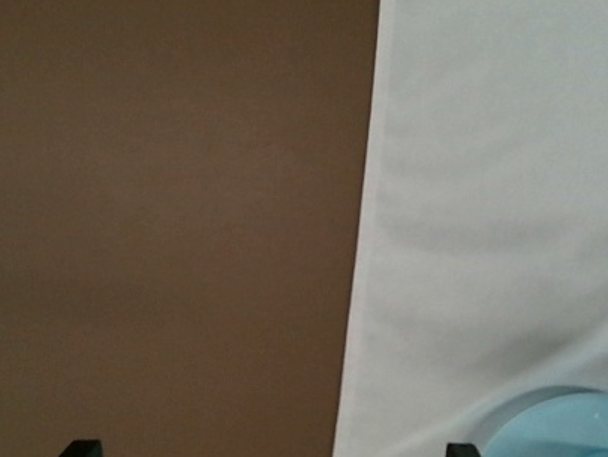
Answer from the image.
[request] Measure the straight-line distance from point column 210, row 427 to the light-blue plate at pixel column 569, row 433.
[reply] 29.7 cm.
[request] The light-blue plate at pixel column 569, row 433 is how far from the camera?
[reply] 44.9 cm.
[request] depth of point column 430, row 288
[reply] 46.6 cm.
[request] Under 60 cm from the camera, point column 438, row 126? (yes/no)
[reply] Yes.
